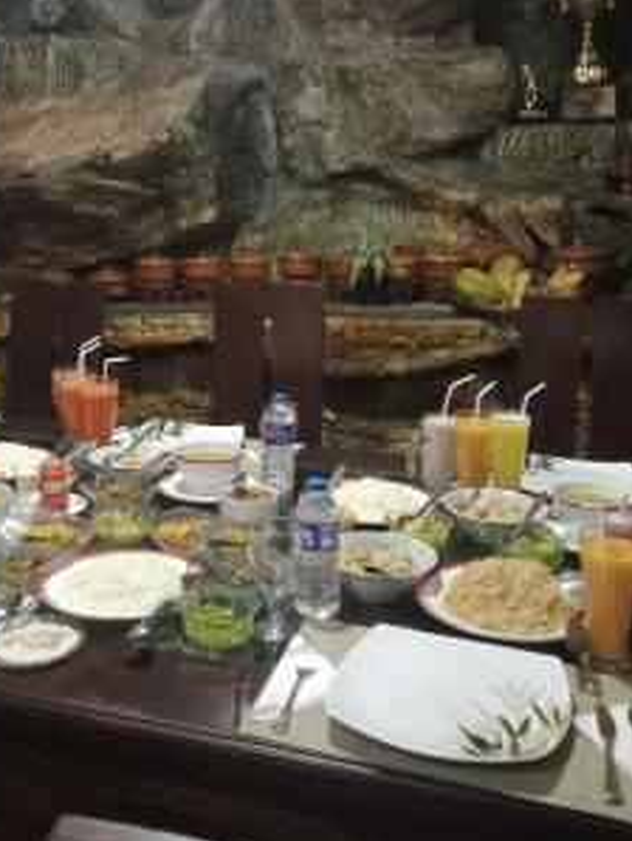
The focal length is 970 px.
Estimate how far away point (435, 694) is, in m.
1.085
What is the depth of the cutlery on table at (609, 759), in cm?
99.2
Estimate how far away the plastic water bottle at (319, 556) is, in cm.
131.6
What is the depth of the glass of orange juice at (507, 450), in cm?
175.0
